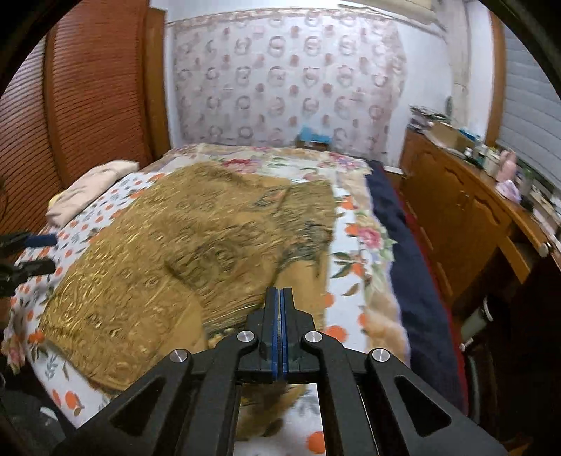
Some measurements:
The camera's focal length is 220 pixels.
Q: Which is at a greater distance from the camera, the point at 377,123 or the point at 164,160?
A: point at 377,123
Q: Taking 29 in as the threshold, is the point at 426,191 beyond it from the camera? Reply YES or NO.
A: YES
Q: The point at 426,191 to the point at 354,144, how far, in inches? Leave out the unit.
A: 32.7
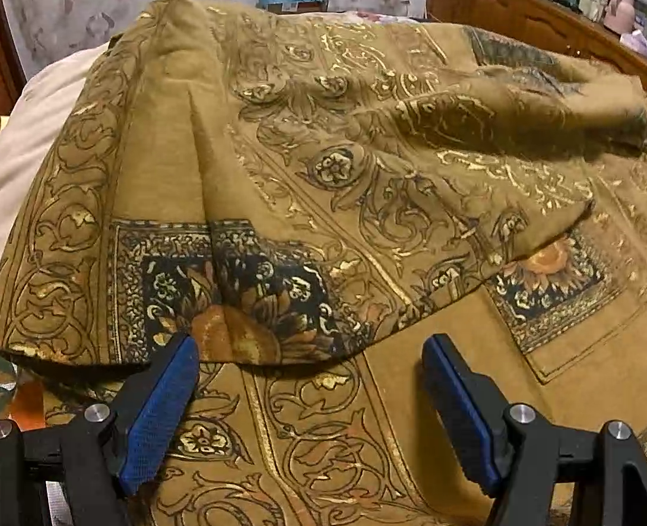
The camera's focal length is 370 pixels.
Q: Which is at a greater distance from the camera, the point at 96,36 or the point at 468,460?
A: point at 96,36
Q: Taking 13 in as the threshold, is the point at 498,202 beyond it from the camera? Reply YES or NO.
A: NO
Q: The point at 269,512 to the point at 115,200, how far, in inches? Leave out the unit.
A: 4.3
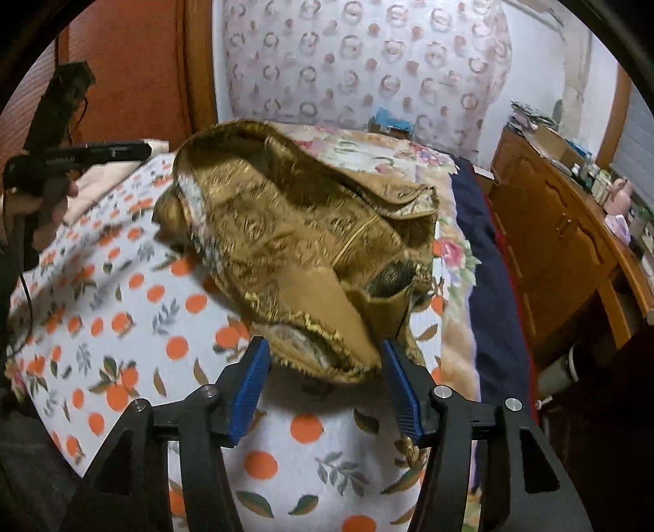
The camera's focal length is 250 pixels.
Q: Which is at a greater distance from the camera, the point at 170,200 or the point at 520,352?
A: point at 520,352
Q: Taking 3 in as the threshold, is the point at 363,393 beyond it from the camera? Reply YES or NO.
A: YES
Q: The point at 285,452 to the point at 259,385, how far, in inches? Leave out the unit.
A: 3.2
